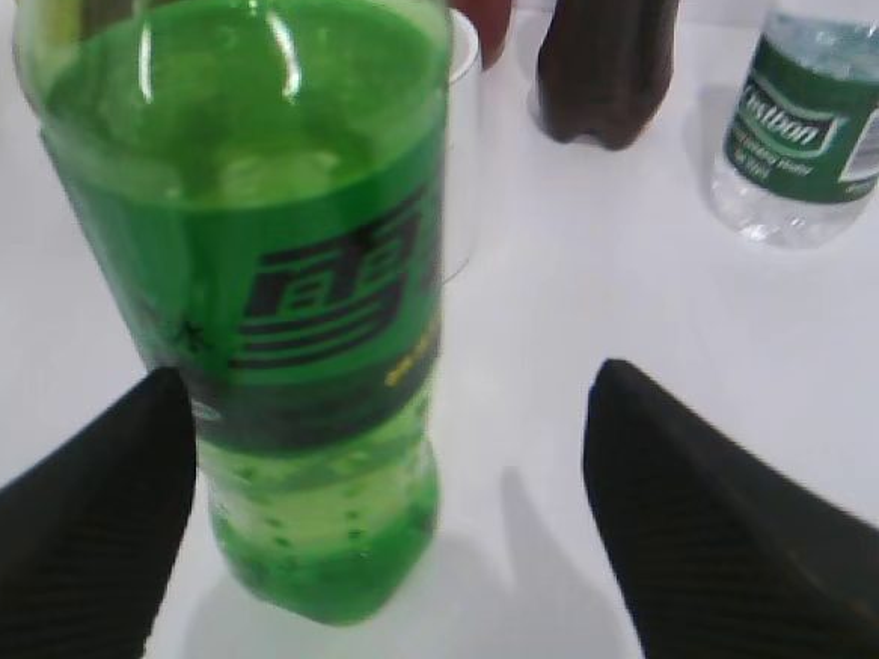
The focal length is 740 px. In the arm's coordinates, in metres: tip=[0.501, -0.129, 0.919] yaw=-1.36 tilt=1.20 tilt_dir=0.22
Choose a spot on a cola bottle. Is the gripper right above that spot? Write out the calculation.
Cola bottle: at (609, 44)
Spot straight below the gripper: (397, 596)
Error right in the image ≈ 0.081 m
Error up in the image ≈ 0.176 m
Image right, in the arm's axes = (cos(yaw), sin(yaw)) = (cos(-1.36), sin(-1.36)) = (0.209, -0.978)
Image up, in the arm's axes = (-sin(yaw), cos(yaw)) = (0.978, 0.209)
Move = error right × image right + error up × image up = 0.081 × (0.209, -0.978) + 0.176 × (0.978, 0.209) = (0.189, -0.042) m
New position = tip + move = (0.501, -0.129) + (0.189, -0.042) = (0.690, -0.171) m
Distance to move = √(0.189² + (-0.042)²) = 0.194 m
Lined up (within 0.02 m)? 0.194 ≥ 0.02, so no
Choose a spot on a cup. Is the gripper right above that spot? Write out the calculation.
Cup: at (465, 222)
Spot straight below the gripper: (397, 596)
Error right in the image ≈ 0.024 m
Error up in the image ≈ 0.109 m
Image right, in the arm's axes = (cos(yaw), sin(yaw)) = (cos(-1.36), sin(-1.36)) = (0.209, -0.978)
Image up, in the arm's axes = (-sin(yaw), cos(yaw)) = (0.978, 0.209)
Move = error right × image right + error up × image up = 0.024 × (0.209, -0.978) + 0.109 × (0.978, 0.209) = (0.112, -0.001) m
New position = tip + move = (0.501, -0.129) + (0.112, -0.001) = (0.613, -0.130) m
Distance to move = √(0.112² + (-0.001)²) = 0.112 m
Lined up (within 0.02 m)? 0.112 ≥ 0.02, so no
